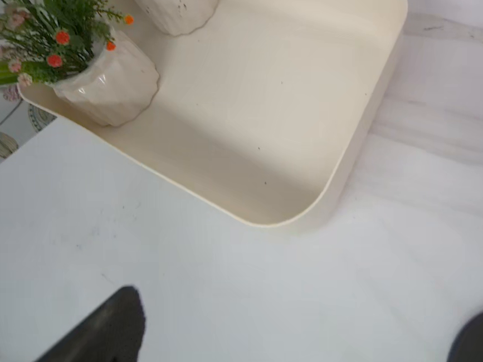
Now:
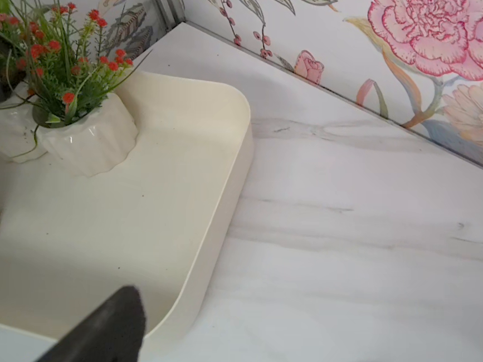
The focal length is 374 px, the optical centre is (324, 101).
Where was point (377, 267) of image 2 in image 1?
out of view
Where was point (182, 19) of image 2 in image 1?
out of view
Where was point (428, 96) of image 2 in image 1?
out of view
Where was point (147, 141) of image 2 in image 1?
[290, 25]
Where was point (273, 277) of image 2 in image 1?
[419, 184]
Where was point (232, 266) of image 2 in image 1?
[375, 165]
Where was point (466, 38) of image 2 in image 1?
out of view
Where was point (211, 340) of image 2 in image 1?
[352, 232]
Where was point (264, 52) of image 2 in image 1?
out of view
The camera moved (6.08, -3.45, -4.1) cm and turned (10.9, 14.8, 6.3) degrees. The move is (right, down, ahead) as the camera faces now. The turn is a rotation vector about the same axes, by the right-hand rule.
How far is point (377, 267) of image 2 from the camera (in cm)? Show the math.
In image 1: out of view, so can't triangulate
Depth by eye ≈ 37.8 cm
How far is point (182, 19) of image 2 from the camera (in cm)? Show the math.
In image 1: out of view, so can't triangulate
Depth by eye ≈ 63.9 cm
